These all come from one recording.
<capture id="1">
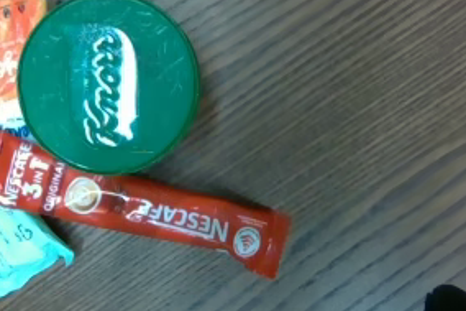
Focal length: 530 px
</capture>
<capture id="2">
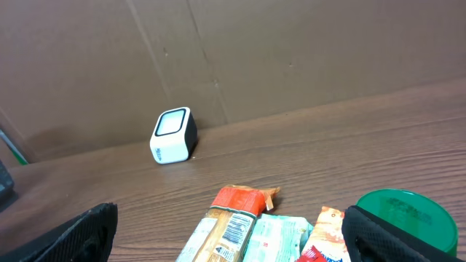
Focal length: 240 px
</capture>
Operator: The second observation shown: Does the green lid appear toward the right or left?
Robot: Right
